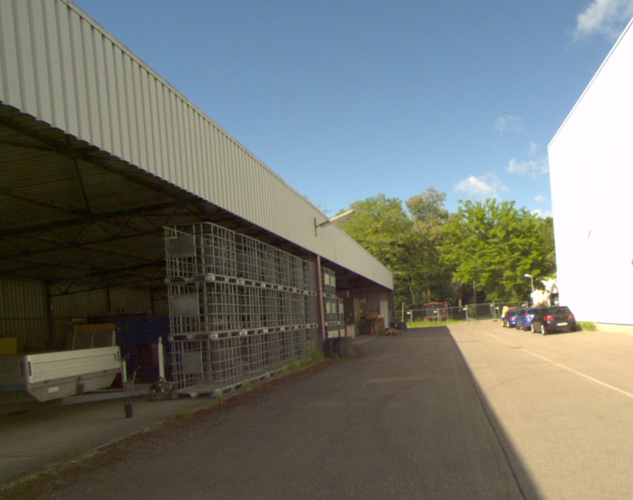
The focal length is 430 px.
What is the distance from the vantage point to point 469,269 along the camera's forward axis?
47680 millimetres

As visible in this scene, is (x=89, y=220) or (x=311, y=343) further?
(x=311, y=343)

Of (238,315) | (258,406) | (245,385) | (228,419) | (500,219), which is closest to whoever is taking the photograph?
(228,419)

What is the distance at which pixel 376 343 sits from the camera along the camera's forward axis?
23.5m

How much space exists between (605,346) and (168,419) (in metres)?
14.0

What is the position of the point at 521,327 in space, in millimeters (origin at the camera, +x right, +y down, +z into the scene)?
(13606, 4965, 26242)

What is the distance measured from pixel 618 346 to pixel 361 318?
22020mm

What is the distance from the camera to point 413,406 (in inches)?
289

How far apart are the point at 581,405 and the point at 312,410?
4740mm

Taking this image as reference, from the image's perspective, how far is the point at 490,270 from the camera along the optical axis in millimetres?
47742

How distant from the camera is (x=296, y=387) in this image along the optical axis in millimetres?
10525

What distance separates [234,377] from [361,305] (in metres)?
23.8

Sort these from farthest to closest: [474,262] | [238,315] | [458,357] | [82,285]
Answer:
[474,262]
[82,285]
[458,357]
[238,315]

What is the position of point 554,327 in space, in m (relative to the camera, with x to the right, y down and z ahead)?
(11.88, 3.72, 19.38)

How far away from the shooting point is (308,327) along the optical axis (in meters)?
15.0

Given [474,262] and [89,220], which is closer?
[89,220]

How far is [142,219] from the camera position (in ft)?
50.4

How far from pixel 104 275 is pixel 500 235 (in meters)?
39.2

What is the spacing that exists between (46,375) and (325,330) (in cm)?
1031

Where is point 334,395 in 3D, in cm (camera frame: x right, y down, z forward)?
(41, 310, 910)

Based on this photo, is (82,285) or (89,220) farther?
(82,285)

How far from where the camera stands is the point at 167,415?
8.31m

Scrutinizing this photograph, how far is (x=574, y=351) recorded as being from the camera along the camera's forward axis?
528 inches
